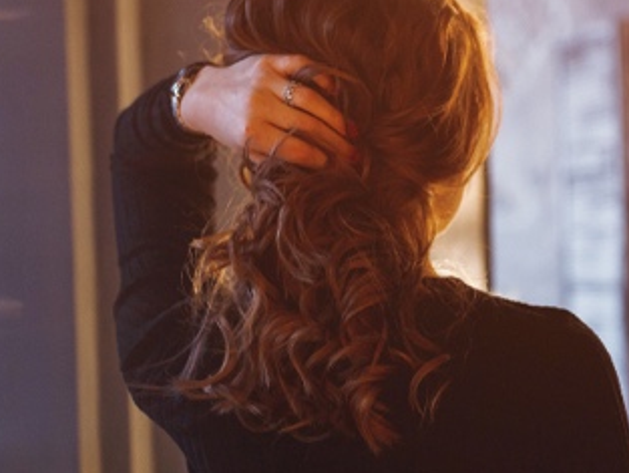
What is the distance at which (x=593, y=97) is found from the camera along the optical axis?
4.54 ft

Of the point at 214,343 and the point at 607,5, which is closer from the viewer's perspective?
the point at 214,343

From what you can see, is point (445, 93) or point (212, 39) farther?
point (212, 39)

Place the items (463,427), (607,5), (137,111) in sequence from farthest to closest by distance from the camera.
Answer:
(607,5)
(137,111)
(463,427)

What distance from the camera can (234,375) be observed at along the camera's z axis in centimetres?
85

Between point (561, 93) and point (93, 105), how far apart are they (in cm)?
50

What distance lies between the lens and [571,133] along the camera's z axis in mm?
1361

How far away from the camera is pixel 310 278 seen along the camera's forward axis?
2.70ft

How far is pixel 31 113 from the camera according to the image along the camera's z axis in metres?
1.49

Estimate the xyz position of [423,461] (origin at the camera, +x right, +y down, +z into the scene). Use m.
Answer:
(0.06, 0.13, 0.81)

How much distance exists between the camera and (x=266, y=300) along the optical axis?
0.84m

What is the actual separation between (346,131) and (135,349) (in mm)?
230

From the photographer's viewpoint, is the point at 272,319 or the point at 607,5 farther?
the point at 607,5

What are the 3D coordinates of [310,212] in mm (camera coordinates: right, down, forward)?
(-2, -14, 827)

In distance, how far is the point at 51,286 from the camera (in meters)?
1.50

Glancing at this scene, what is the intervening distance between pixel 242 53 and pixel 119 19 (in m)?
0.65

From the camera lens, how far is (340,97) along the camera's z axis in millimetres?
820

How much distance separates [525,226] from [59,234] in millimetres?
498

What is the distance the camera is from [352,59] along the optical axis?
2.70 ft

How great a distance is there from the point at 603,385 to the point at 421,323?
115 mm

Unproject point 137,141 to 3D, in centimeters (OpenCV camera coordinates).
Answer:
(-12, -7, 99)

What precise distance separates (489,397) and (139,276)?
0.92ft

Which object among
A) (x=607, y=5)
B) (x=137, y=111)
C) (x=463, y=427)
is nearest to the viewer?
(x=463, y=427)
